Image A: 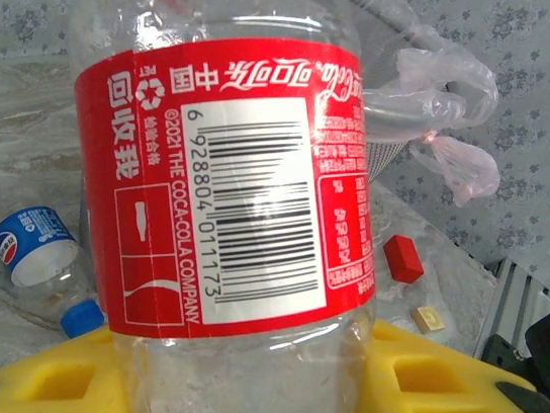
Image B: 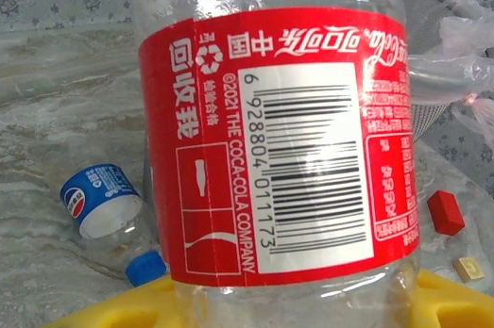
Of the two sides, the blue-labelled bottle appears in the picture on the left.
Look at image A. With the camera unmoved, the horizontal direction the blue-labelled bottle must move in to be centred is right.
